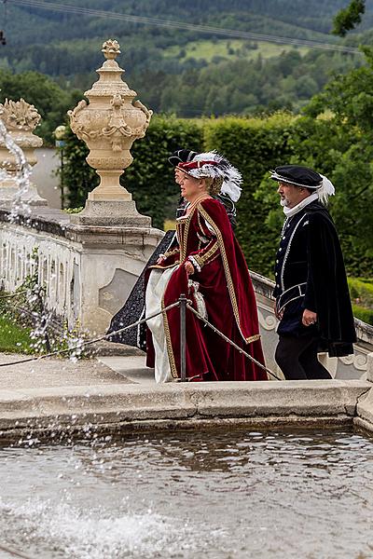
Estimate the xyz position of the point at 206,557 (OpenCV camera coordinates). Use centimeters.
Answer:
(7, 93, 585)

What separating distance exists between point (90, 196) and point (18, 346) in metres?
1.37

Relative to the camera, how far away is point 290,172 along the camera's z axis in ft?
30.8

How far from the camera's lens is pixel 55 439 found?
7806mm

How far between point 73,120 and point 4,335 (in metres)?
1.98

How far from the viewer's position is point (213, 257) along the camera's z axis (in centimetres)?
969

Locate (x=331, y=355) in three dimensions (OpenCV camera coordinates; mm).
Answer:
(782, 410, 9481)

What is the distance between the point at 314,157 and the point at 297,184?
10.8m

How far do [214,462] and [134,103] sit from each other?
18.2 feet

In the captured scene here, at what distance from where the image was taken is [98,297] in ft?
39.1

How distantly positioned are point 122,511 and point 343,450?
5.18 feet

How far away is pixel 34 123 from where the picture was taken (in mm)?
17122

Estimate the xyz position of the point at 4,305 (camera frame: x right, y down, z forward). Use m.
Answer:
(-1.55, 0.22, 14.93)

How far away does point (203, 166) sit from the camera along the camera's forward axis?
9.74 m

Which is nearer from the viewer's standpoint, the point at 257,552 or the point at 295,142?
the point at 257,552

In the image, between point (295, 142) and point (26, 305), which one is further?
point (295, 142)

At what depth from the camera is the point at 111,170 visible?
12262 mm

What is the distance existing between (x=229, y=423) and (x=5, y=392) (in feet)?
3.41

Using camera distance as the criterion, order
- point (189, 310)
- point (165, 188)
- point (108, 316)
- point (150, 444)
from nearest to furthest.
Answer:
point (150, 444) → point (189, 310) → point (108, 316) → point (165, 188)

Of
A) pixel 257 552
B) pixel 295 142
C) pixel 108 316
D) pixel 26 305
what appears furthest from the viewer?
pixel 295 142

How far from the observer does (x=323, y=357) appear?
1115 cm

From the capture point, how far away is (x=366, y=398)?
8.24 m

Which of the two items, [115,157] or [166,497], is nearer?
[166,497]
